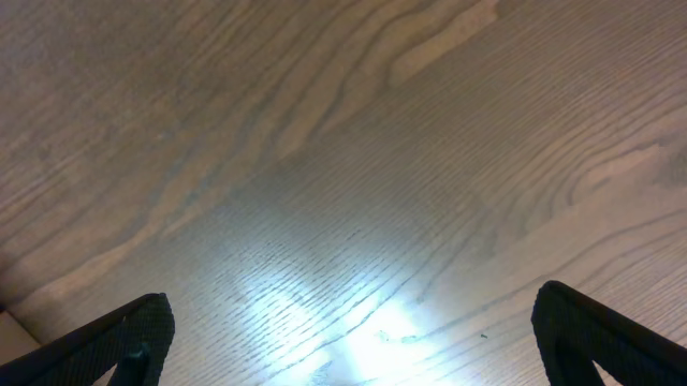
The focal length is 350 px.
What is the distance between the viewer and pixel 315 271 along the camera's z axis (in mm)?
305

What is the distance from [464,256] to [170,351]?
281 mm

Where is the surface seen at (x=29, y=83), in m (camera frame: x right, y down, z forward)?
(-0.226, -0.079, 0.251)

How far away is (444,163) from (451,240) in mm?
71

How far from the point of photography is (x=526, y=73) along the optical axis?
0.290m

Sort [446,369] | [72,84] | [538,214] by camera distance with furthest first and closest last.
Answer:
[446,369] → [538,214] → [72,84]

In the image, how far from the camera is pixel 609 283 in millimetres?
345

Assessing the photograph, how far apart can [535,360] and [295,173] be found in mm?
310

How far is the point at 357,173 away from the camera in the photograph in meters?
0.292

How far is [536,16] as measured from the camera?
0.922ft

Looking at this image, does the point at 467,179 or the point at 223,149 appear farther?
the point at 467,179

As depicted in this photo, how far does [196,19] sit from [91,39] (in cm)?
7.6

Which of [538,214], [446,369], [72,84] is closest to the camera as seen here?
[72,84]

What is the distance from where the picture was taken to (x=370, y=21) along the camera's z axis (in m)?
0.268

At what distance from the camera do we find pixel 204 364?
0.312m

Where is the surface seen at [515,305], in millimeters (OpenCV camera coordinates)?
(171, 111, 337)

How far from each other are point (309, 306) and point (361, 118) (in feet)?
0.559

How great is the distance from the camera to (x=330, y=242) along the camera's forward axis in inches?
11.87

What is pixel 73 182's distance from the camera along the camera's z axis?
26.8cm

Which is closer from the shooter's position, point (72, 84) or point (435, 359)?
point (72, 84)

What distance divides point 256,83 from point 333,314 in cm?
21.0

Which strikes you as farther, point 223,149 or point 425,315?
point 425,315

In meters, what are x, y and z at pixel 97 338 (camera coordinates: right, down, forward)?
(-0.047, 0.029, 0.067)
